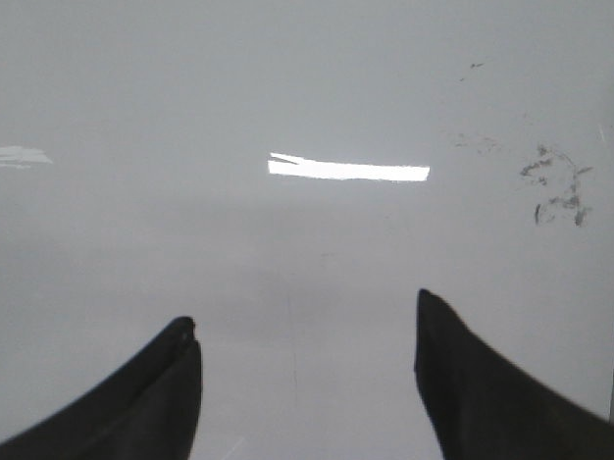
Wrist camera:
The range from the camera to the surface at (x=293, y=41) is 35.4 centimeters.
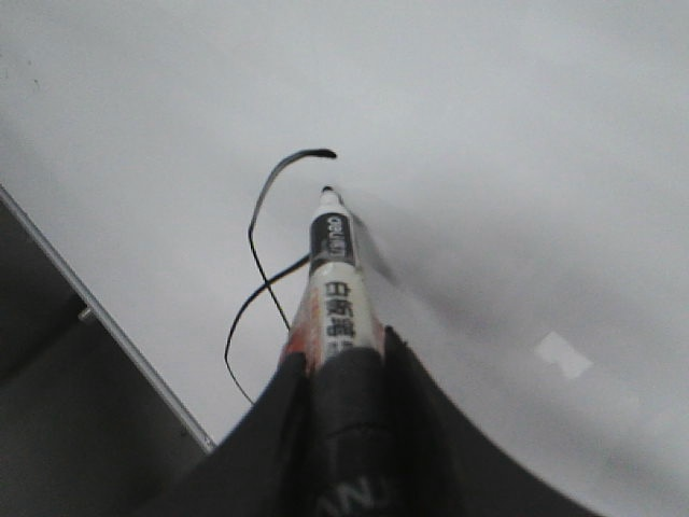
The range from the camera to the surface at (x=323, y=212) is 17.9 centimeters.
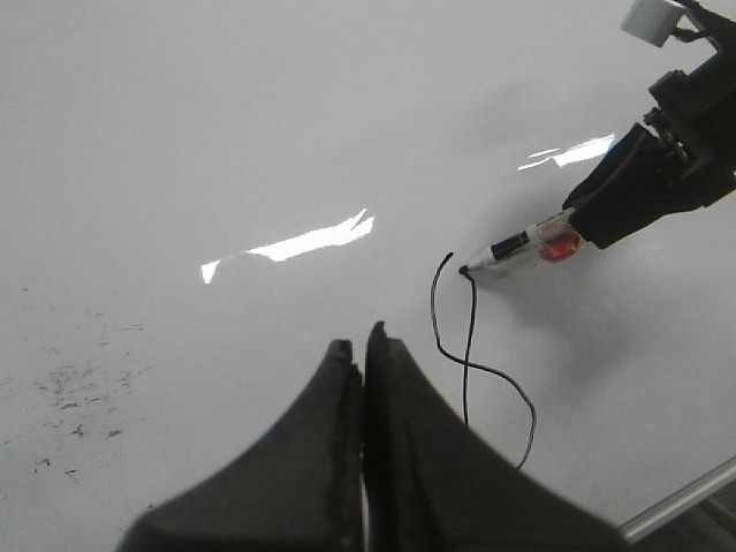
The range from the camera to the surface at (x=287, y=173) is 39.9 centimeters.
